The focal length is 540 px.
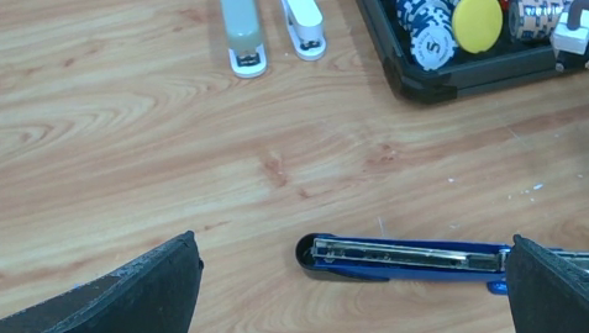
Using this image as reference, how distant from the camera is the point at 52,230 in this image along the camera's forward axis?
0.410m

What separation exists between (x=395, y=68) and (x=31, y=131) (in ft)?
0.970

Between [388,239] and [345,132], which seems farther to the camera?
[345,132]

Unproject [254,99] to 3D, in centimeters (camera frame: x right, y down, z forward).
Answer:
(-3.2, -5.6, 45.7)

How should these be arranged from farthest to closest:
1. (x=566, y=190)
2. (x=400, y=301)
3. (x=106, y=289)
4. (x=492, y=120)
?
1. (x=492, y=120)
2. (x=566, y=190)
3. (x=400, y=301)
4. (x=106, y=289)

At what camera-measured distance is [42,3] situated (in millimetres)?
521

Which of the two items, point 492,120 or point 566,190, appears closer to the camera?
point 566,190

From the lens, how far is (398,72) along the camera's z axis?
1.382 feet

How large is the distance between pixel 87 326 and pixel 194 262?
0.059m

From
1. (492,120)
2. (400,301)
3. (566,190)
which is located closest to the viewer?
(400,301)

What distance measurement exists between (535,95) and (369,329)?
9.87 inches

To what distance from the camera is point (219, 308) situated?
1.224 ft

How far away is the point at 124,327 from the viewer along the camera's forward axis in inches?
4.00

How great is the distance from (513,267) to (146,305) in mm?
92

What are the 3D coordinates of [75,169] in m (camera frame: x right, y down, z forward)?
(-0.167, 0.003, 0.434)

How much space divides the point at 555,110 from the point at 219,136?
0.284 metres

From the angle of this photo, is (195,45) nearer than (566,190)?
No

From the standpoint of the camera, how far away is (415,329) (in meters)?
0.357

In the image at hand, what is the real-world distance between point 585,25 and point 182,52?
0.327 metres

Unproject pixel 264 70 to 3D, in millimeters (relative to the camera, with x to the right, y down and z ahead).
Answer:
(-24, -82, 470)

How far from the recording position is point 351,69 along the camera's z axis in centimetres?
46.8

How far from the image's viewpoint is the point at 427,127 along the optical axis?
435 millimetres

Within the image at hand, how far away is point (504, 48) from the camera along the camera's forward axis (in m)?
0.443
